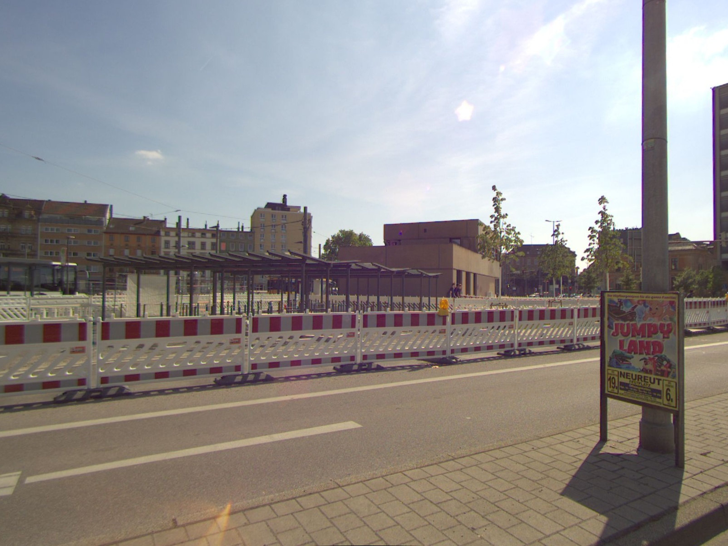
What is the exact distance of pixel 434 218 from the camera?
1620 inches

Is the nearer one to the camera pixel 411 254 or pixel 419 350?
pixel 419 350

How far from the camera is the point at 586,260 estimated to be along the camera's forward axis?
2247 centimetres

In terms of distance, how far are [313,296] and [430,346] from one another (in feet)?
74.1

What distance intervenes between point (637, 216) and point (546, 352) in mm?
6929

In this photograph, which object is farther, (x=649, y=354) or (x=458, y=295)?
(x=458, y=295)

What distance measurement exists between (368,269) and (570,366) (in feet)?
42.7

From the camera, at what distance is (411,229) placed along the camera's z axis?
4204cm

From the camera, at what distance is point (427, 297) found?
28363 mm

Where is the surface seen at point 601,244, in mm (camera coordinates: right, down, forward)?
(11638, -1345, 21793)

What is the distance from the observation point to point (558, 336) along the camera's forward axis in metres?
11.6

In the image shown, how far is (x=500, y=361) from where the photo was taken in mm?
8810

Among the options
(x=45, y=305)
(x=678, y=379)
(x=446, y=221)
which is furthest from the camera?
(x=446, y=221)

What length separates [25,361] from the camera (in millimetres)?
9375

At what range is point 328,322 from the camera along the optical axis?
8.30 m

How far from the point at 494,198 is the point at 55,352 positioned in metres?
16.7

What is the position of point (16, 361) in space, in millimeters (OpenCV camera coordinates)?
(-7370, 1794, 9598)

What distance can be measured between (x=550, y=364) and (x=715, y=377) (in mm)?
2452

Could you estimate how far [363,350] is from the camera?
8.74 m

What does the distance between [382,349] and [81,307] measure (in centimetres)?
1436

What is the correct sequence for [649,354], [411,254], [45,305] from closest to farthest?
[649,354] < [45,305] < [411,254]

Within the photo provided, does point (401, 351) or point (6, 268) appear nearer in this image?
point (401, 351)

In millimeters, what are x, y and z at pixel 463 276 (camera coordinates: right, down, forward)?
(8211, 296, 36609)
